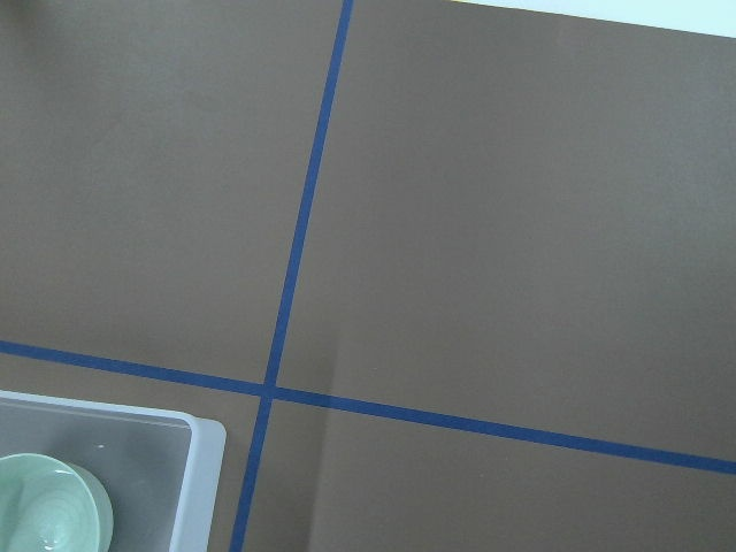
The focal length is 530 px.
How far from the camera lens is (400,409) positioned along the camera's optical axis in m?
0.437

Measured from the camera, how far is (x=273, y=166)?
488mm

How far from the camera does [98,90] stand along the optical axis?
0.508 metres

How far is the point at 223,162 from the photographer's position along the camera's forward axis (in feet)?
1.606

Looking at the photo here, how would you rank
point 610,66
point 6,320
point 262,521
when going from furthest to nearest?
point 610,66
point 6,320
point 262,521

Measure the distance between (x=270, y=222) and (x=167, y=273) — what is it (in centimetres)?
10.0

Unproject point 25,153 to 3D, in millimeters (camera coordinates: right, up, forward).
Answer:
(-318, 117, 494)

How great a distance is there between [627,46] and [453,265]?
0.279 m

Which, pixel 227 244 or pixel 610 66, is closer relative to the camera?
pixel 227 244

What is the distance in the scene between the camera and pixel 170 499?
42.2cm

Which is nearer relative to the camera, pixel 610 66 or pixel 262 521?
pixel 262 521

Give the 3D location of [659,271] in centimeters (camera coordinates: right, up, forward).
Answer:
(25.1, 0.6, 46.2)

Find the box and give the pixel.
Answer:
(138, 413)

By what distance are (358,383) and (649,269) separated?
0.269 metres

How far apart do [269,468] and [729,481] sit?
14.39 inches

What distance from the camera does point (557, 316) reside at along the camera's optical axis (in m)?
0.454

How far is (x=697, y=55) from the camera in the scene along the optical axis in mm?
510

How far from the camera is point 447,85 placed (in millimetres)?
505
